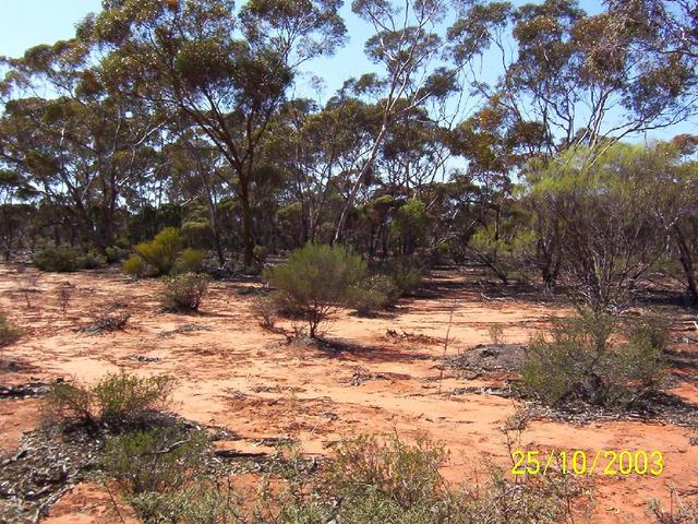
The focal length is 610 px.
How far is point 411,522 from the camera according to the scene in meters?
2.90

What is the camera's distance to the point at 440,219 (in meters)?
35.9

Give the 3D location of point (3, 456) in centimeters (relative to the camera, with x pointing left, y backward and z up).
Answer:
(271, -476, -153)

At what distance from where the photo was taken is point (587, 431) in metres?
6.01

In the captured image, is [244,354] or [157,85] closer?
[244,354]

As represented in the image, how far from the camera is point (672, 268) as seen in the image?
20.1 metres

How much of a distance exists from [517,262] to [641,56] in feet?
40.9

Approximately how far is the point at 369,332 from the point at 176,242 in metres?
12.7

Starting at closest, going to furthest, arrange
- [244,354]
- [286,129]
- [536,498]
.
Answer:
[536,498] < [244,354] < [286,129]

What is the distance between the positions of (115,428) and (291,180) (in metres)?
32.1

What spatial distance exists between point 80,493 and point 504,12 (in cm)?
2491

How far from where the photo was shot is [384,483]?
3744 millimetres

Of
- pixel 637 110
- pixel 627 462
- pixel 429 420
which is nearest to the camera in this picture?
pixel 627 462

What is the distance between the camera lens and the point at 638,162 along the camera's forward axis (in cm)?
1018

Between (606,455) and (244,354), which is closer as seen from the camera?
(606,455)

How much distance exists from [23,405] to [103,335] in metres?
4.81

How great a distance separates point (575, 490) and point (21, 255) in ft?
144

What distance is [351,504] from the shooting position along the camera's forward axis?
3352mm

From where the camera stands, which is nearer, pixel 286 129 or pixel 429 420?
pixel 429 420

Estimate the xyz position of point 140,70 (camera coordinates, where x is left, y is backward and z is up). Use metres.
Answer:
(7.33, -21.30, 6.72)

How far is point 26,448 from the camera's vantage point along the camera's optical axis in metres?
4.98

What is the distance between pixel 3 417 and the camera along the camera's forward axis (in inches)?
225

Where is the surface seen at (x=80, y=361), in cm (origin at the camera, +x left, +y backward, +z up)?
(381, -861, -142)
